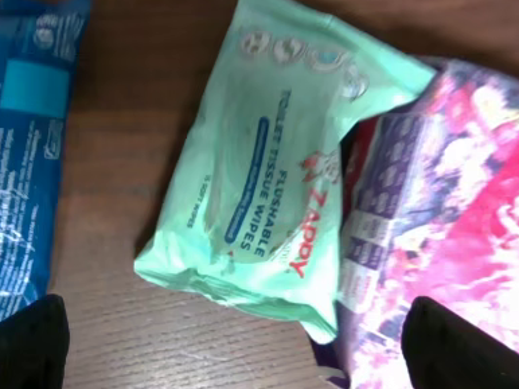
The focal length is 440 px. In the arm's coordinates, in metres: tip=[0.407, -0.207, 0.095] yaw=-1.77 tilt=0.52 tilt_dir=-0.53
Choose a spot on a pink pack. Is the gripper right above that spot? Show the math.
Pink pack: at (503, 181)
Going straight down, the gripper lands at: (194, 260)
Error right in the picture ≈ 0.104 m
Error up in the picture ≈ 0.031 m
Picture right, in the arm's axes = (cos(yaw), sin(yaw)) = (cos(-1.77), sin(-1.77)) = (-0.198, -0.980)
Picture up, in the arm's axes = (-sin(yaw), cos(yaw)) = (0.980, -0.198)
Move = error right × picture right + error up × picture up = 0.104 × (-0.198, -0.980) + 0.031 × (0.980, -0.198) = (0.010, -0.108) m
Goal = tip + move = (0.407, -0.207) + (0.010, -0.108) = (0.417, -0.315) m
Distance to move = √(0.010² + (-0.108)²) = 0.108 m
Lined up (within 0.02 m)? 0.108 ≥ 0.02, so no
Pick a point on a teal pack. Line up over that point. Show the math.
Teal pack: at (244, 248)
Going straight down, the gripper lands at: (194, 260)
Error right in the picture ≈ 0.016 m
Error up in the picture ≈ 0.005 m
Picture right, in the arm's axes = (cos(yaw), sin(yaw)) = (cos(-1.77), sin(-1.77)) = (-0.198, -0.980)
Picture up, in the arm's axes = (-sin(yaw), cos(yaw)) = (0.980, -0.198)
Move = error right × picture right + error up × picture up = 0.016 × (-0.198, -0.980) + 0.005 × (0.980, -0.198) = (0.002, -0.017) m
Goal = tip + move = (0.407, -0.207) + (0.002, -0.017) = (0.409, -0.224) m
Distance to move = √(0.002² + (-0.017)²) = 0.017 m
Lined up to begin with (within 0.02 m)? 0.017 < 0.02, so yes
